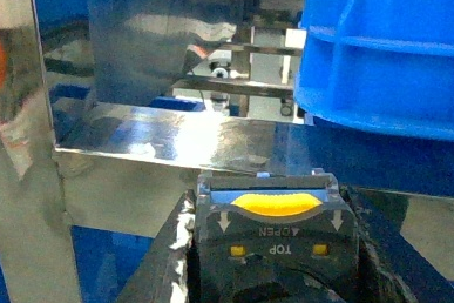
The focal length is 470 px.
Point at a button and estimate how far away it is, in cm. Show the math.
Pixel: (282, 204)
Edge pixels: (237, 206), (320, 204)
Span in the image = √((320 − 237)² + (206 − 204)²) = 83 px
Actual span ≈ 1.5 cm
Depth = focal length × actual span ÷ span in the image = 470 × 1.5 ÷ 83 = 8.5 cm
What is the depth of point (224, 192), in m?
0.089
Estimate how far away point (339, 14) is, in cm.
14.3
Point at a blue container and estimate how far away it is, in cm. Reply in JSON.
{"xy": [446, 18], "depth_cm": 12.9}
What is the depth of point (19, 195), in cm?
18.4
